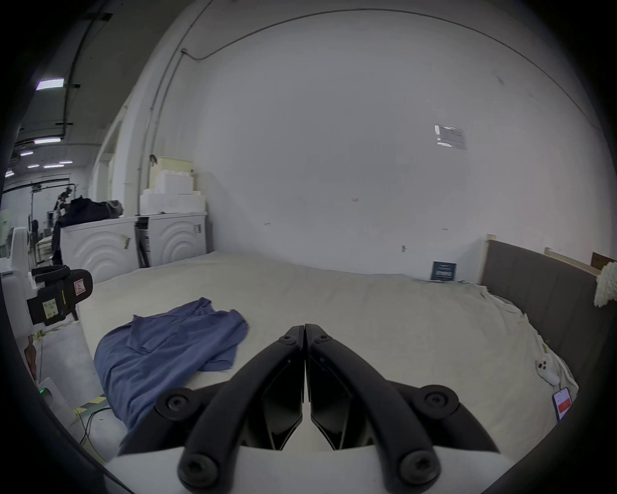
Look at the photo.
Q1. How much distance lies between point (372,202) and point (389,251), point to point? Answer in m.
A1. about 0.334 m

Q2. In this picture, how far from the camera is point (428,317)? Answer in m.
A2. about 0.561 m

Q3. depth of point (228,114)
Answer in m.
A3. about 1.314 m

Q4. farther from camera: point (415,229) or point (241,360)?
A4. point (415,229)

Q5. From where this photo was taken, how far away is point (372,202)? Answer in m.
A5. about 1.091 m

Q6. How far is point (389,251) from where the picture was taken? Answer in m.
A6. about 1.103 m

